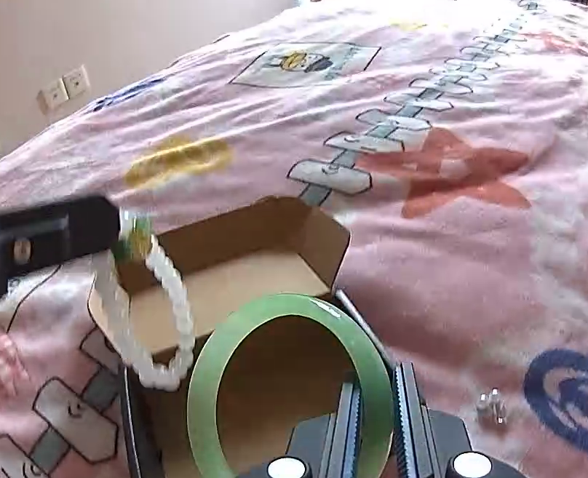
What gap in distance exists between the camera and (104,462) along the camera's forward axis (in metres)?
0.242

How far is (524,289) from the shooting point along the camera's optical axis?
29.1cm

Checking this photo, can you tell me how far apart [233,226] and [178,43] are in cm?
155.8

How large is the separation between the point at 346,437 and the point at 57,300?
335mm

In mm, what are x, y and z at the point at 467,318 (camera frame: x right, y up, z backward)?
(117, -54, -283)

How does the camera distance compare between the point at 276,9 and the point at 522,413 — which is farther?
the point at 276,9

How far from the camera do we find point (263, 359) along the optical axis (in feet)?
0.924

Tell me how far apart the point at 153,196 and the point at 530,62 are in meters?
0.592

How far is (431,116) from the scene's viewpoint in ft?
1.603

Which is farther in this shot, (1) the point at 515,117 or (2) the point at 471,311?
(1) the point at 515,117

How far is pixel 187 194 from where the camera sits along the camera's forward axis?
43.2cm

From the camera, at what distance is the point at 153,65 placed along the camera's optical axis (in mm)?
1589

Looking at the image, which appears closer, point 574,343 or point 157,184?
point 574,343

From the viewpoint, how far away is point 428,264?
0.323 meters

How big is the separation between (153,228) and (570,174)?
1.363ft

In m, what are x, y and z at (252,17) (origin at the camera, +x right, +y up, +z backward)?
(-0.222, 1.015, -1.879)

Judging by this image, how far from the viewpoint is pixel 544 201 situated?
0.357 meters

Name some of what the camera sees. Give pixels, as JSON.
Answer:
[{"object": "translucent green bangle", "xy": [287, 392]}]
